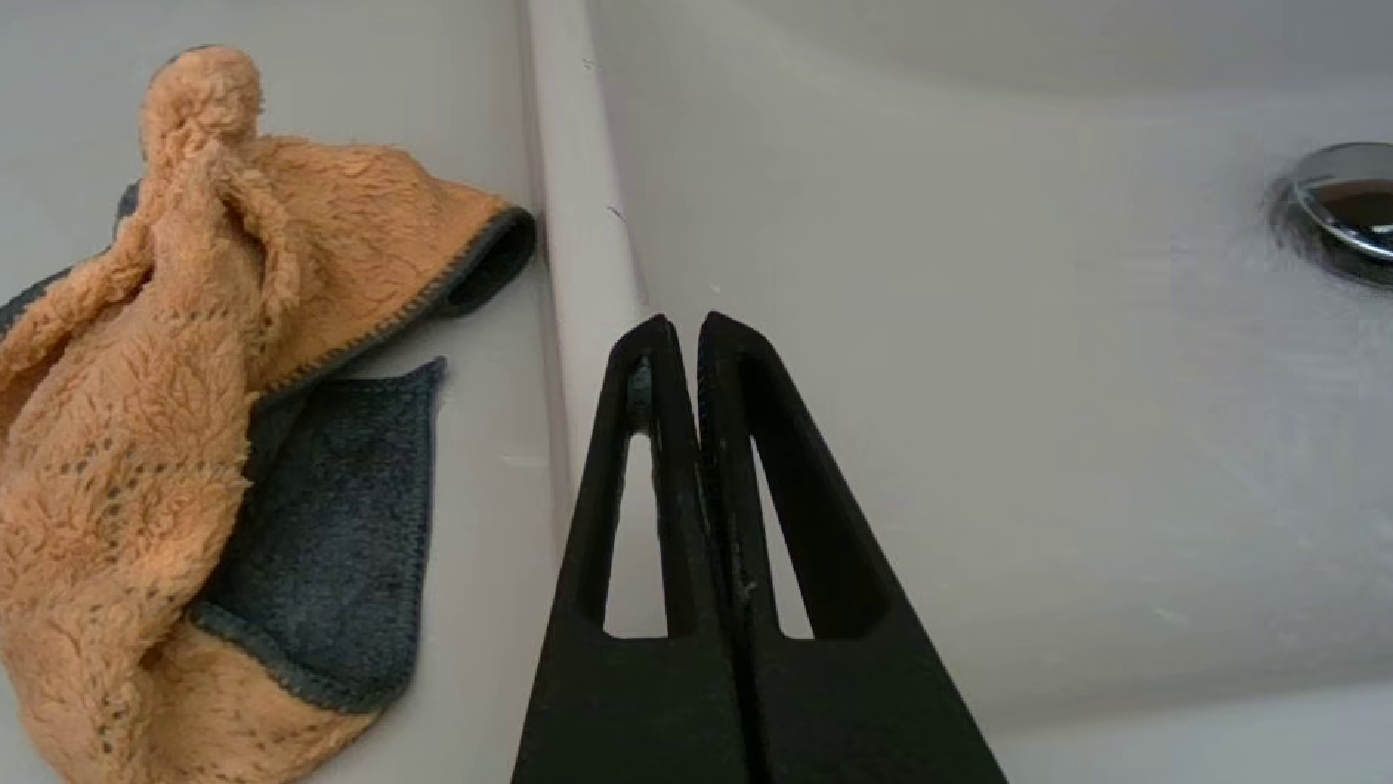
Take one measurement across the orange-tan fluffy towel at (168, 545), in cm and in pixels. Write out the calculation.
Real span ≈ 14.9 cm
Opposite edges: (47, 760), (392, 150)
Apparent span = sqrt((392 - 47)^2 + (760 - 150)^2) = 701 px
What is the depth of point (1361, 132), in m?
0.36
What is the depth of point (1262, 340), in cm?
29.6
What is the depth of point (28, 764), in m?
0.19
